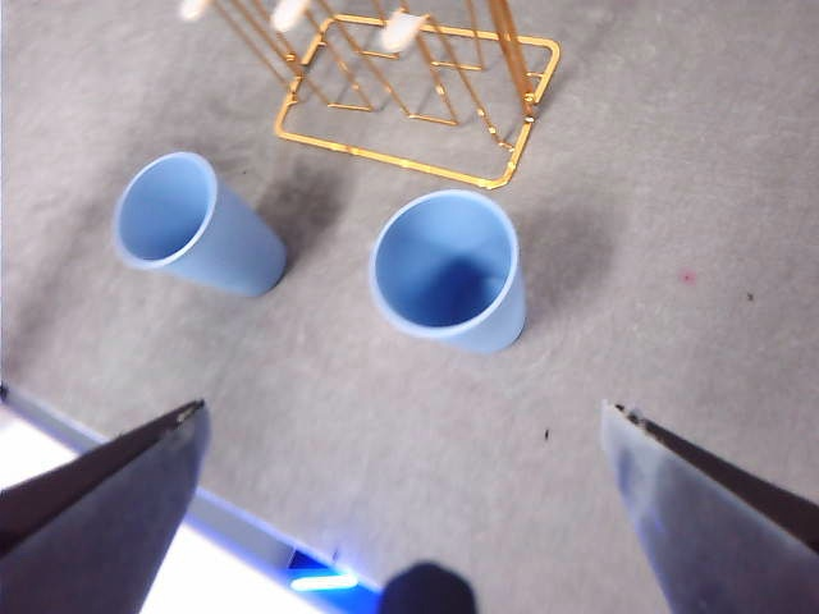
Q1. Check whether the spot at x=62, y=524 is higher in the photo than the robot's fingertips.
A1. No.

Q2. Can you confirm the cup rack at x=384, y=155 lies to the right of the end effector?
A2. no

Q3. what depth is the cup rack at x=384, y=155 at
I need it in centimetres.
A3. Roughly 47.1 cm.

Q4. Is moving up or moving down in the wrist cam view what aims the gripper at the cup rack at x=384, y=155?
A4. Up.

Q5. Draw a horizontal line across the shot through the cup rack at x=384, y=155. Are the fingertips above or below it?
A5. Below.

